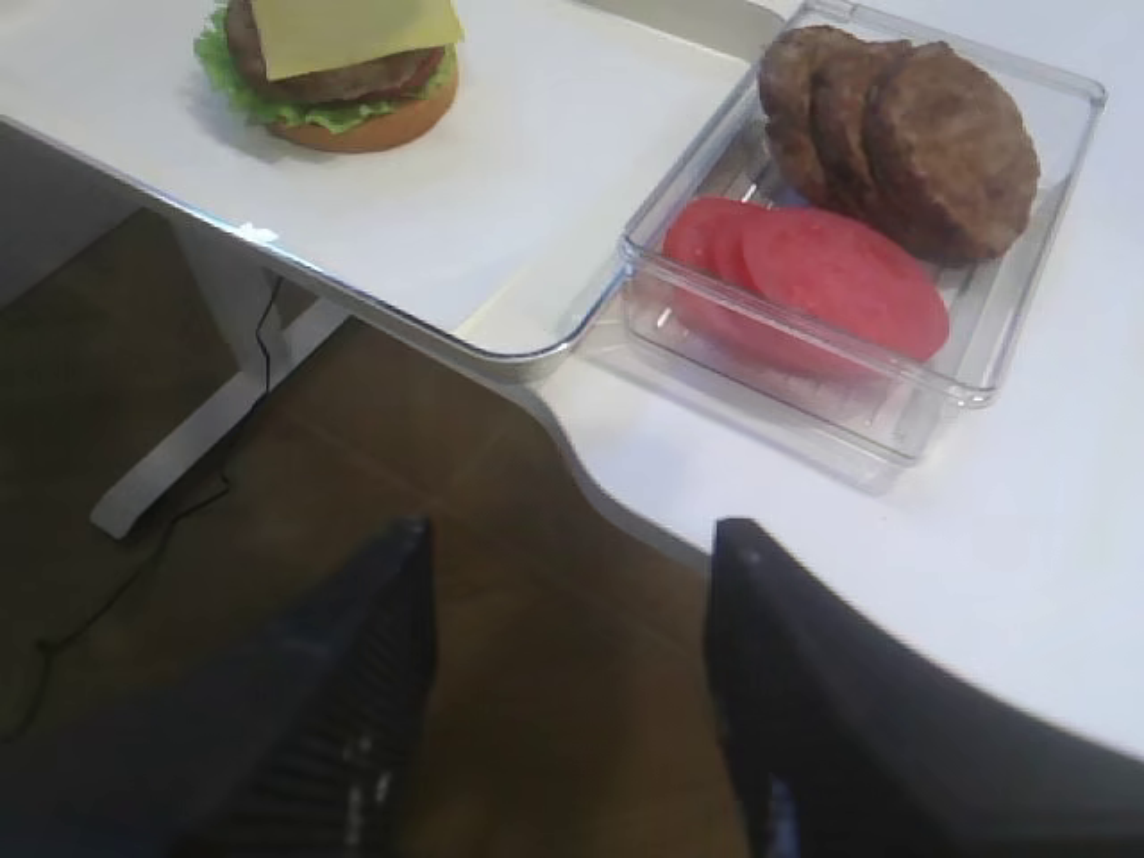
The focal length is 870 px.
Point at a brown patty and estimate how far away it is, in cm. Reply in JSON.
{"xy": [951, 152], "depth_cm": 35.3}
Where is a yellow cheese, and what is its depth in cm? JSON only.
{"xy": [308, 34], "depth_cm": 36.8}
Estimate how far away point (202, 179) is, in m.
0.378
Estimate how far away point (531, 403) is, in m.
0.328
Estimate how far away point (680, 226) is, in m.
0.336
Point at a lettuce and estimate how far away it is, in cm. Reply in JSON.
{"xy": [211, 49], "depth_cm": 38.4}
